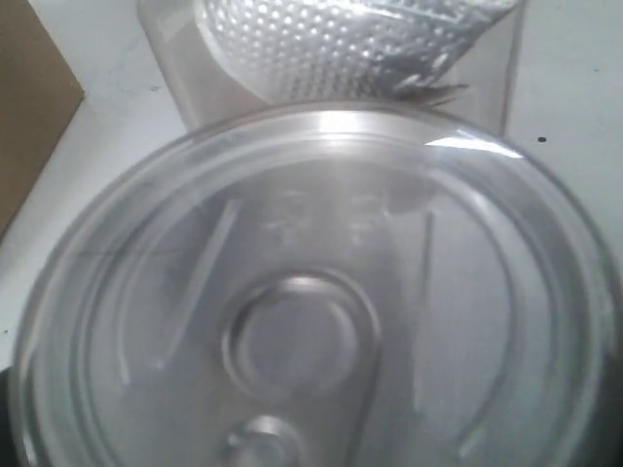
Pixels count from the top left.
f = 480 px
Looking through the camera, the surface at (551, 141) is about 253 mm away.
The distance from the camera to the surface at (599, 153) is 242 mm.
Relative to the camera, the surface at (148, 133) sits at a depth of 314 mm.
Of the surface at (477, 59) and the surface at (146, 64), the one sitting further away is the surface at (146, 64).
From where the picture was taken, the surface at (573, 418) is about 90 mm away.
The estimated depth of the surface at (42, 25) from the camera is 320 mm.
